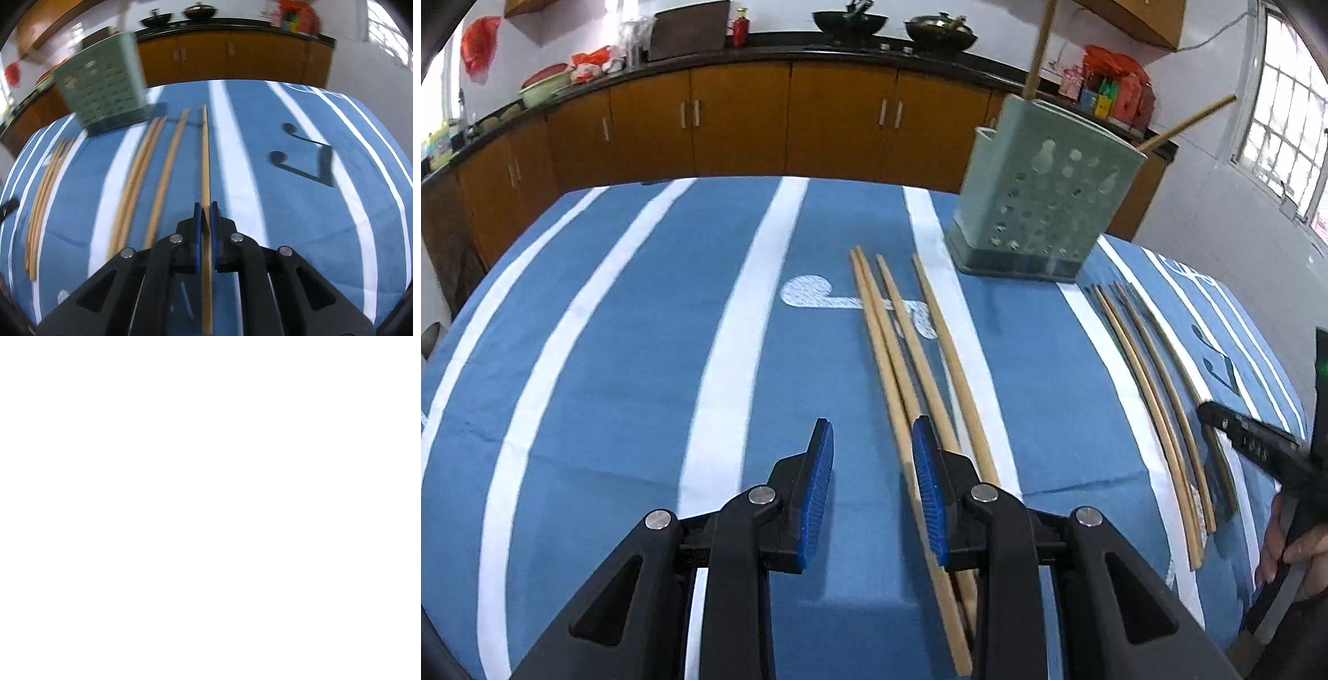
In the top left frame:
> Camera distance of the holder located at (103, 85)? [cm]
Estimated at 16.3 cm.
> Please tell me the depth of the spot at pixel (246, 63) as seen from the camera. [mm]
1106 mm, roughly.
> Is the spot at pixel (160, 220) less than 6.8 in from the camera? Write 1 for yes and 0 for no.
1
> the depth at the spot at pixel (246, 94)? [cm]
The camera is 26.3 cm from the spot at pixel (246, 94).
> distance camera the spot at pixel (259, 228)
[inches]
4.6 in from the camera.
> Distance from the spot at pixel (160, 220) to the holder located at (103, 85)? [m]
About 0.192 m, straight-line.
